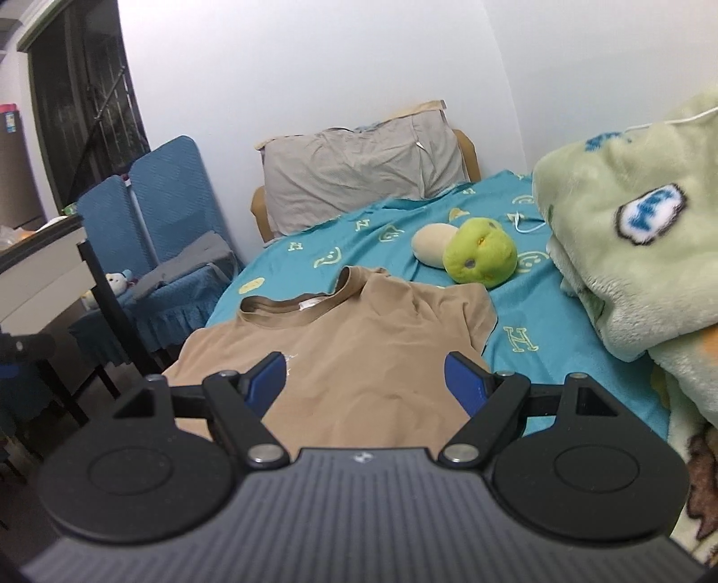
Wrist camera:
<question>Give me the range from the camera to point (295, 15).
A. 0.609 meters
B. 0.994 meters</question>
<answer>B. 0.994 meters</answer>
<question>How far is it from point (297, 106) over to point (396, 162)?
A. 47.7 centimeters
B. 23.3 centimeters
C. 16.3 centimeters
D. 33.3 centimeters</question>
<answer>A. 47.7 centimeters</answer>
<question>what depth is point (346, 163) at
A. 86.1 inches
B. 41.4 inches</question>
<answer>B. 41.4 inches</answer>
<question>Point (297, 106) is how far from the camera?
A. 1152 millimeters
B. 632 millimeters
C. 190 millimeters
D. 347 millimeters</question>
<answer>A. 1152 millimeters</answer>
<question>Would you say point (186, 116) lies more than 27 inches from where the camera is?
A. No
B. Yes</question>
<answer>B. Yes</answer>
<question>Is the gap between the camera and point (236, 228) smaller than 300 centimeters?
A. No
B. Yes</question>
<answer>B. Yes</answer>
